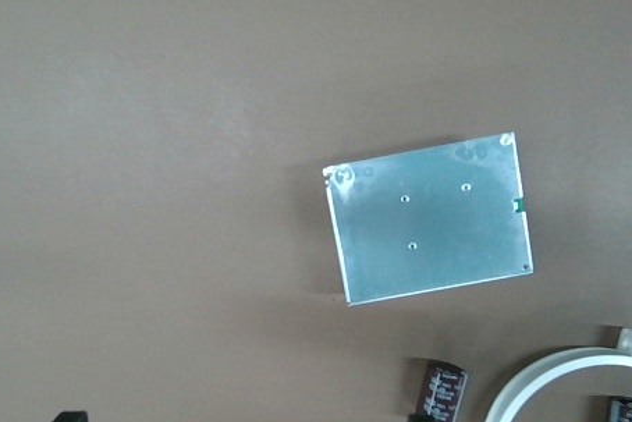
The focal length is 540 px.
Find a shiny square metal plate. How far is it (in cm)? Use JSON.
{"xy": [430, 219], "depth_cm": 36.9}
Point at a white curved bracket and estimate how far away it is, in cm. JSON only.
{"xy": [631, 351], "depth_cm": 39.1}
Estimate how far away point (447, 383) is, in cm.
39.5
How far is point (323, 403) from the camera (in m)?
0.43
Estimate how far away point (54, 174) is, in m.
0.42
